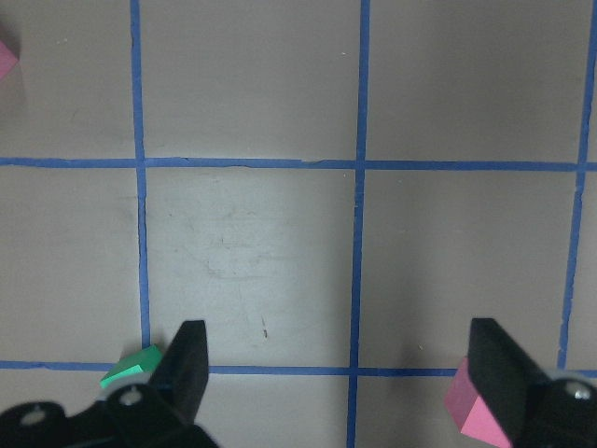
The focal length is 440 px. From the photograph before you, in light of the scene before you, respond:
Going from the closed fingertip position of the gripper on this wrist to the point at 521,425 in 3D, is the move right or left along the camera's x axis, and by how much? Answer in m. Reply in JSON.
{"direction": "right", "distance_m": 0.035}

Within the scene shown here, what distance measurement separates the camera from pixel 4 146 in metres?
0.47

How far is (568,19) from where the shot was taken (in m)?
0.45

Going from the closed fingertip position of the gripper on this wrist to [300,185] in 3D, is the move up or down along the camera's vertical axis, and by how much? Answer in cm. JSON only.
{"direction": "up", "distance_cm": 7.9}

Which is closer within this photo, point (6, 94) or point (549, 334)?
point (6, 94)

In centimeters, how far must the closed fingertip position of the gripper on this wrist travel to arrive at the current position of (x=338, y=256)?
32.7

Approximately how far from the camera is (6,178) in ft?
1.56

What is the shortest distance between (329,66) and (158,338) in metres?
0.36

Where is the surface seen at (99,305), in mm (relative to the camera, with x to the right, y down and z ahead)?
(-235, 94, 496)

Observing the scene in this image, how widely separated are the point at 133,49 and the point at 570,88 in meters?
0.46

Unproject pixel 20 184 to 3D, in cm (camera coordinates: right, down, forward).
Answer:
(-31.4, -4.2, 47.7)

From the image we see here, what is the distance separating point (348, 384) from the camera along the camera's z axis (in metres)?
0.51

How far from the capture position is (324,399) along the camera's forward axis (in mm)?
508

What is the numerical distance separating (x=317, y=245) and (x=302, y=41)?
0.712 feet

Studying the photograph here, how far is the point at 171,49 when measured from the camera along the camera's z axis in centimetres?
45.7

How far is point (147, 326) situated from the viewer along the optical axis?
0.50 metres

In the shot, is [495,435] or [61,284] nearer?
[495,435]

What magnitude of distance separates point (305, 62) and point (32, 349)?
17.68 inches

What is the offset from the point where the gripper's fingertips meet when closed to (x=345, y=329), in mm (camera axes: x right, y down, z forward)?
(33, 82, 337)

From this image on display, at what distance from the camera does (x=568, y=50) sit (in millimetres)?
453

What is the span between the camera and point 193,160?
0.47 metres

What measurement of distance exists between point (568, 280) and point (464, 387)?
16.8cm

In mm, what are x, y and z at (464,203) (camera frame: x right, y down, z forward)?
(172, -21, 476)

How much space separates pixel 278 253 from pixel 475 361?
14.06 inches
